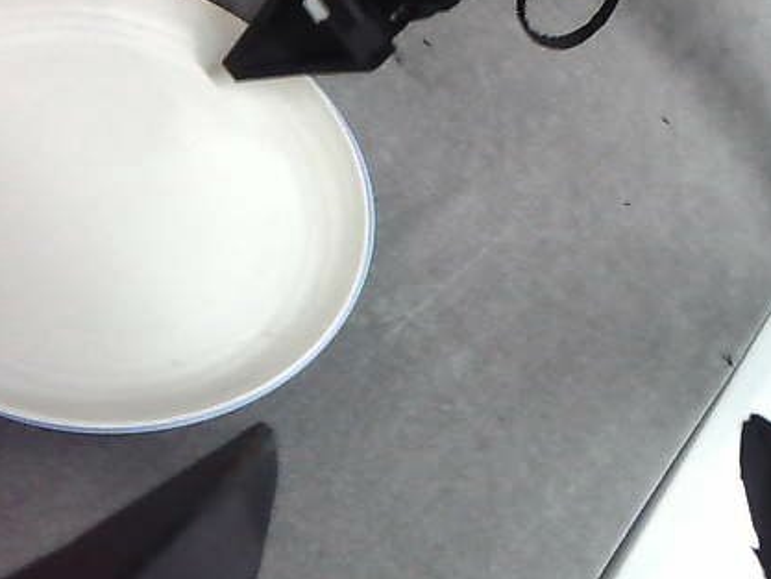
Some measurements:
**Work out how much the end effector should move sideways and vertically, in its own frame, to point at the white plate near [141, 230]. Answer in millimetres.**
150 to the left, 44 down

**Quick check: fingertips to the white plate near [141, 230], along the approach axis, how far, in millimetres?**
214

